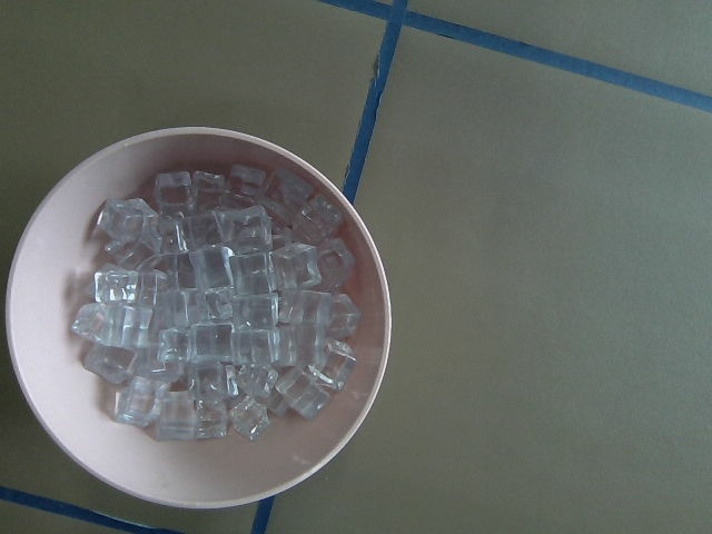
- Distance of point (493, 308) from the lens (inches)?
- 14.4 inches
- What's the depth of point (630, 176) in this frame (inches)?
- 14.2 inches
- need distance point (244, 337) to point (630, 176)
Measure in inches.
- 11.2 inches
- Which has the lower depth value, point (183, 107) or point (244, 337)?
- point (244, 337)
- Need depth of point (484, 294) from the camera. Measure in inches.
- 14.4 inches
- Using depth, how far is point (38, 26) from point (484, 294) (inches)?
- 14.2 inches
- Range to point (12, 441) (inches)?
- 14.7 inches
